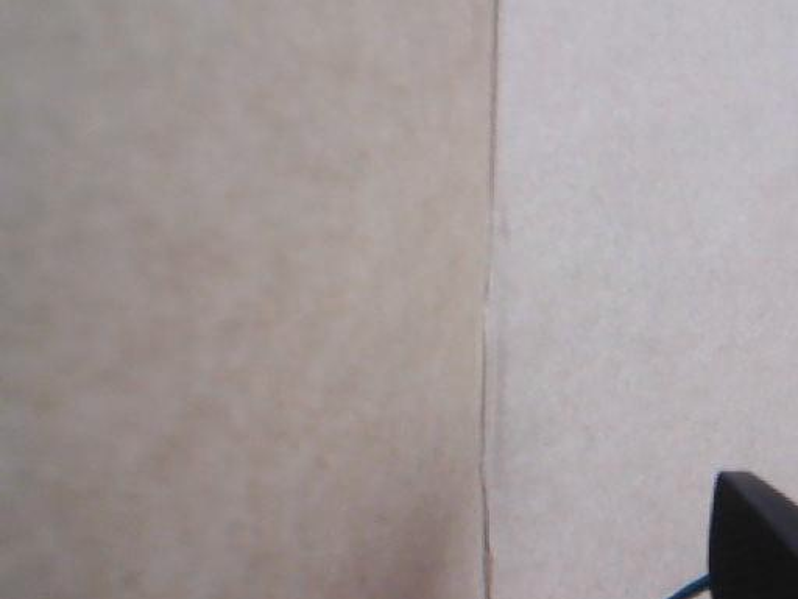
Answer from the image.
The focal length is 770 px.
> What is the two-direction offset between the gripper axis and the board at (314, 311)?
left 3.0 centimetres and up 3.2 centimetres
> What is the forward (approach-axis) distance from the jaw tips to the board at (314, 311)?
1.5 centimetres
